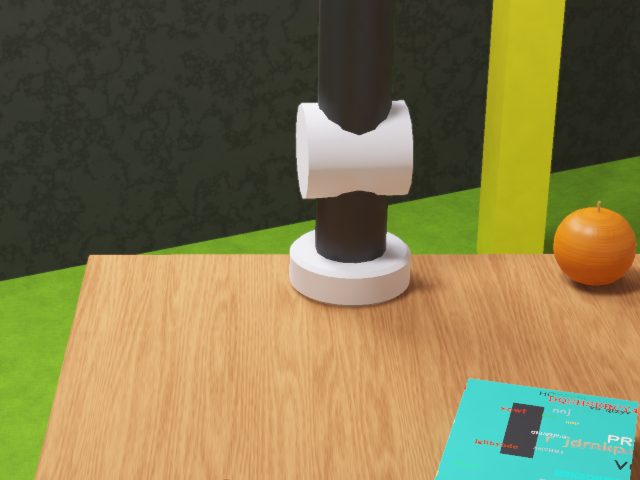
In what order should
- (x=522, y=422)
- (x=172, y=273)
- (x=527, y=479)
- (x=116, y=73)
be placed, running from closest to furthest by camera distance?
(x=527, y=479) → (x=522, y=422) → (x=172, y=273) → (x=116, y=73)

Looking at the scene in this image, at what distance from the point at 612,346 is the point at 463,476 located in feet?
0.988

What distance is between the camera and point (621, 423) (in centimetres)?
110.0

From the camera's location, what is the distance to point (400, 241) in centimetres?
139.0

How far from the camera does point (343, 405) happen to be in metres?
1.181

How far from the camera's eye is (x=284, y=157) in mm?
3744

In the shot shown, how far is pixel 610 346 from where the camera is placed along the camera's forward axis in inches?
50.38

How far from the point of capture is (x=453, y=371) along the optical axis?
4.050ft

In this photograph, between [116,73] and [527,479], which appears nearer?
[527,479]

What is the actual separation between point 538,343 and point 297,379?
0.221m

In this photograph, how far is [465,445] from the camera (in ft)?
3.507

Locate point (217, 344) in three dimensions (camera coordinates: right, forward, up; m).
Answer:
(-0.089, 1.271, -0.091)

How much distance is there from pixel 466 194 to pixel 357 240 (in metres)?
2.733

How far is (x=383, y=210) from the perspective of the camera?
4.395 ft

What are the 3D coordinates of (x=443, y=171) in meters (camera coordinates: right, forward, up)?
(0.338, 4.005, 0.188)

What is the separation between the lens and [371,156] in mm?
1293

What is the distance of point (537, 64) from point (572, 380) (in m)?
2.114

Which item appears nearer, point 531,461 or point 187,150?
point 531,461

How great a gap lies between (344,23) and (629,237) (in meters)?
0.341

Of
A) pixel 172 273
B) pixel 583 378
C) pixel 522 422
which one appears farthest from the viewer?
pixel 172 273

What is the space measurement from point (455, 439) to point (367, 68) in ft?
1.173

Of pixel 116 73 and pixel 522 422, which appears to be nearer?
pixel 522 422

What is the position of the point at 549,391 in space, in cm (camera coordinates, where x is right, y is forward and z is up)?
(17.9, 114.2, -11.8)
